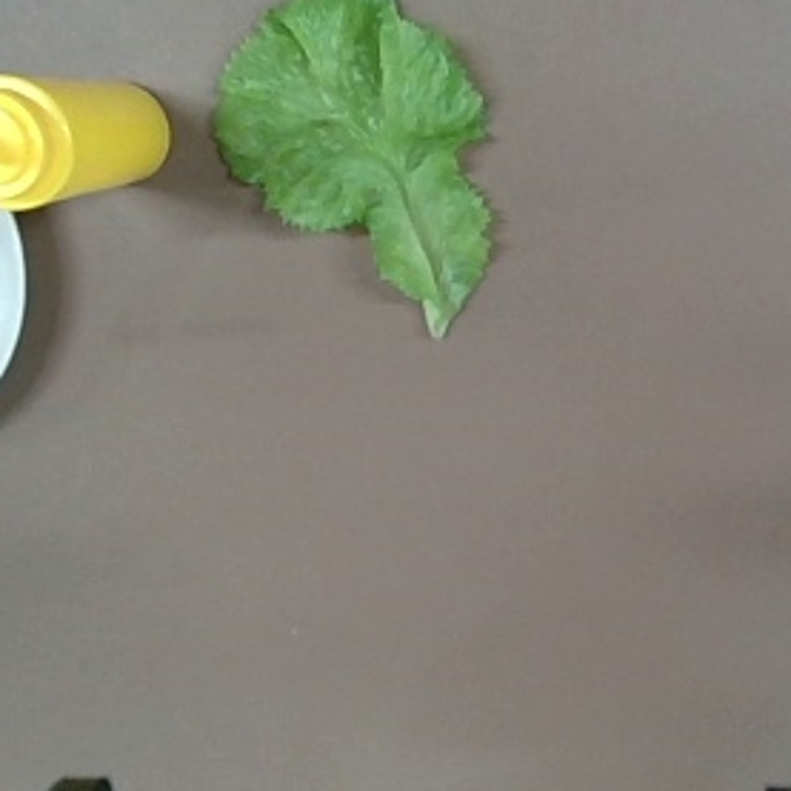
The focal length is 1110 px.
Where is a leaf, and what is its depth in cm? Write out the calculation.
Location: (352, 107)
Opposite edges: (249, 38), (490, 221)
Size in the image = √((490 - 249)² + (221 - 38)²) = 303 px
Real size ≈ 14.0 cm
Distance from the camera = focal length × real size / size in the image = 1110 × 14.0 / 303 = 51.3 cm
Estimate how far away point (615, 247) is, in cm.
54.5
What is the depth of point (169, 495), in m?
0.577
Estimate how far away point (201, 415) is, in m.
0.566
